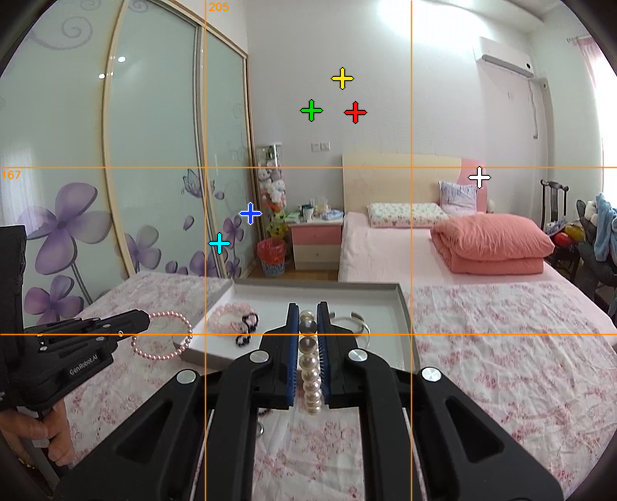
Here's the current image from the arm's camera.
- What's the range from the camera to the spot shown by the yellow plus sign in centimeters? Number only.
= 182
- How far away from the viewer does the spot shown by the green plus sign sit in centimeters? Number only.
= 199
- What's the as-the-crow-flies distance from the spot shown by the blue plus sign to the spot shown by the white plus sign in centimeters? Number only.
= 231
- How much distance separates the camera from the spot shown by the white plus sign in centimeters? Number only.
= 182
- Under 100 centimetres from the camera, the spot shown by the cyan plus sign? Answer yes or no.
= No
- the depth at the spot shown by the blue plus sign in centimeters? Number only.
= 225
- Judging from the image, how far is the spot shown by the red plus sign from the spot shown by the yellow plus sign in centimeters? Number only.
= 39
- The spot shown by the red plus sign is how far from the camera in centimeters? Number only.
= 193
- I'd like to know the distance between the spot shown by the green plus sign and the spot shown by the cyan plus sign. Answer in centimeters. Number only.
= 148
